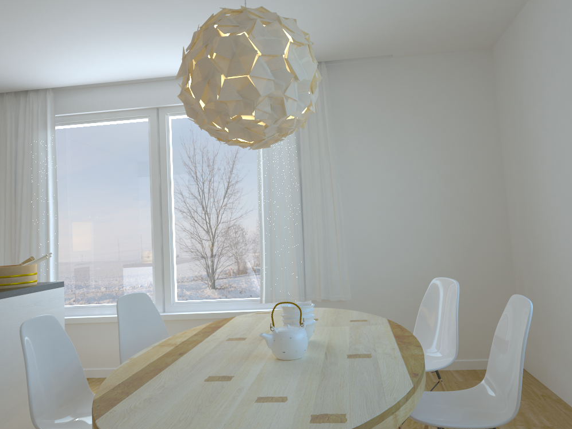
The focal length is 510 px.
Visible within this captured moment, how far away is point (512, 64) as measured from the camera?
152 inches

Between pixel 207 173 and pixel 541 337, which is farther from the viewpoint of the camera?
pixel 207 173

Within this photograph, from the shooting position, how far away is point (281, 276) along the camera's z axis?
14.5 feet

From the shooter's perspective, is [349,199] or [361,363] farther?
[349,199]

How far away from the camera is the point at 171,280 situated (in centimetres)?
473

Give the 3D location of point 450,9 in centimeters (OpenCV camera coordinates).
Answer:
(116, -144, 350)

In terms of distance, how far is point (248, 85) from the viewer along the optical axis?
6.50ft

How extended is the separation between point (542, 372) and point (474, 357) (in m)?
0.59

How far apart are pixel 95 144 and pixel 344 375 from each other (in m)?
3.97

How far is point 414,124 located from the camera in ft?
14.5

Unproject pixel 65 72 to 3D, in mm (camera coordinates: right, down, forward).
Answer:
(-1918, -1235, 4348)

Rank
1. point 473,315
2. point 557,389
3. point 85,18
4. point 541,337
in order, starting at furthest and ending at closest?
point 473,315 > point 541,337 > point 557,389 > point 85,18

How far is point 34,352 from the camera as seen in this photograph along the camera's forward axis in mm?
2179

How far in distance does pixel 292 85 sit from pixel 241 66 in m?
0.23

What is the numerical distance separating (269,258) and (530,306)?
8.99ft

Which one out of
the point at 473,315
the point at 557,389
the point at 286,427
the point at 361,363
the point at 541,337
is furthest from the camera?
the point at 473,315

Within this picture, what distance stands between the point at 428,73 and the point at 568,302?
7.24 feet

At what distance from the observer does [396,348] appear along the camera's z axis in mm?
2045

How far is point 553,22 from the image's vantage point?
3.06 meters

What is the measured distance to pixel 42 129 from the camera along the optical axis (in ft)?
15.8

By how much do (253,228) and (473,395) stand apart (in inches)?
108

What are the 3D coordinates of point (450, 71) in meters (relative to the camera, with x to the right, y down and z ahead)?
(1.44, -1.26, 4.40)

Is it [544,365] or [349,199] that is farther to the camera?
[349,199]
